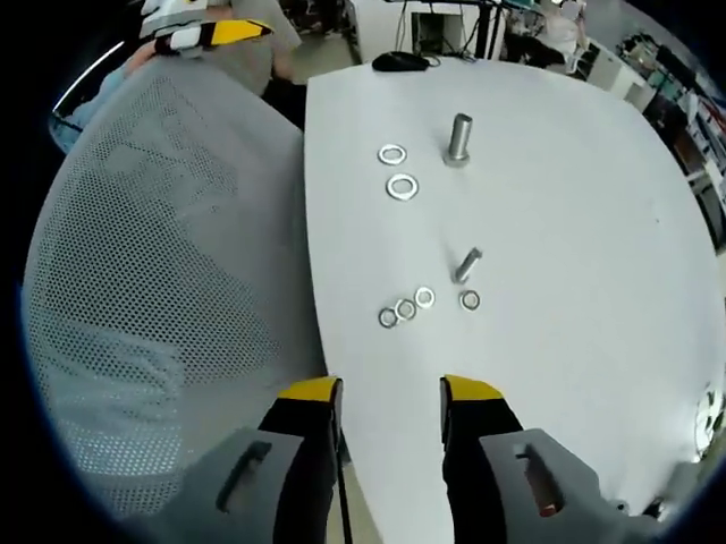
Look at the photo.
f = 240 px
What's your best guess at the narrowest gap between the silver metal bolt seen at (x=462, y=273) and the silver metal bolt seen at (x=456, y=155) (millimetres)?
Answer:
132
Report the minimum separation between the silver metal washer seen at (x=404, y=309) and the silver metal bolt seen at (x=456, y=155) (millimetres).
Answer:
165
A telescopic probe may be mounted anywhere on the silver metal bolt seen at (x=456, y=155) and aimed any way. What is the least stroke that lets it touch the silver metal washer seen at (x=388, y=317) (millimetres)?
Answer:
178
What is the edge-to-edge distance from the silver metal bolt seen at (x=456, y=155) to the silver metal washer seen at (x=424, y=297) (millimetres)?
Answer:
149
